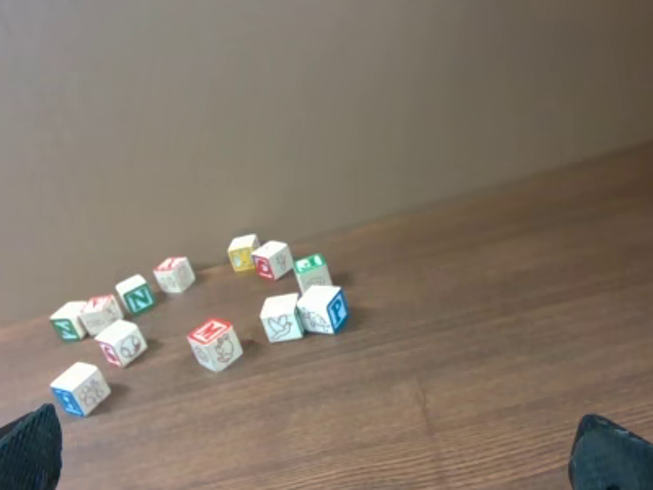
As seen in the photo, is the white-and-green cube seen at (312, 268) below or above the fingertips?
above
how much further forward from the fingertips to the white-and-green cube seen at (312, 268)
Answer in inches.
14.8 inches
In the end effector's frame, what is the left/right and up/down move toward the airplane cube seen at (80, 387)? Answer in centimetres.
left: 19.6 centimetres and down: 21.5 centimetres
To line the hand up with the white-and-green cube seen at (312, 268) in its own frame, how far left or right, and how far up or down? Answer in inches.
left: 0.3 inches and down: 6.2 inches
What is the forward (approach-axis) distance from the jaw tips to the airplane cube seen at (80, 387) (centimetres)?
27.2 centimetres
